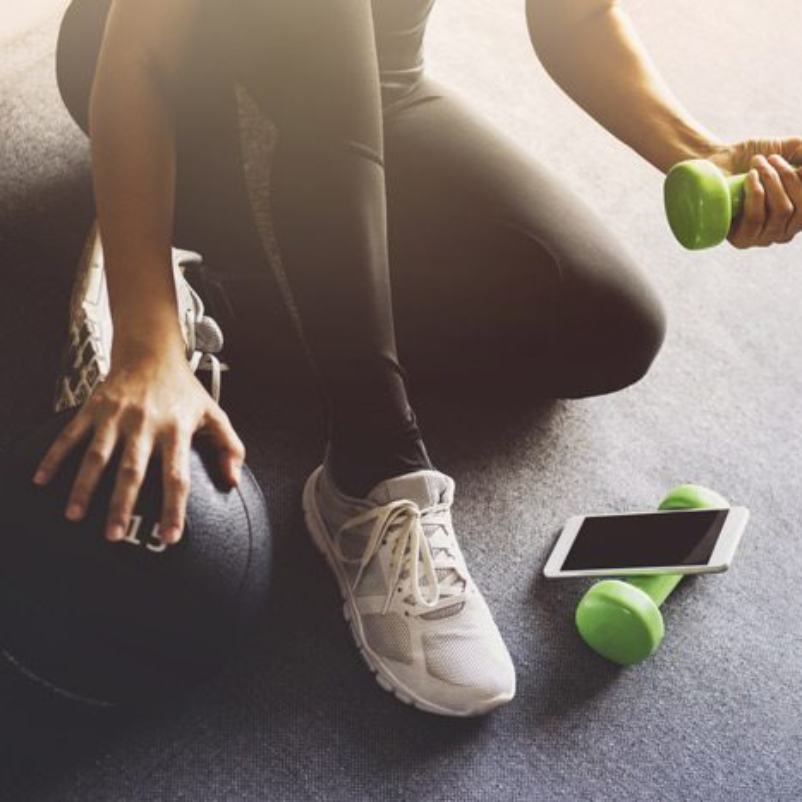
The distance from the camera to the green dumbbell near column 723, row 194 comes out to 1.16 m.
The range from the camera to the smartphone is 1.36 m.
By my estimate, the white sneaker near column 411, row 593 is 1.28 m from the camera.
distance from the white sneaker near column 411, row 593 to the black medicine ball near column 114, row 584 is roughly 0.27 m
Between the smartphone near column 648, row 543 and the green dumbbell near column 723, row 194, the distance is 0.33 m.
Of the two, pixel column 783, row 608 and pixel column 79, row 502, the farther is pixel column 783, row 608.
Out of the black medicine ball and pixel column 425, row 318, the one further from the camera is pixel column 425, row 318.
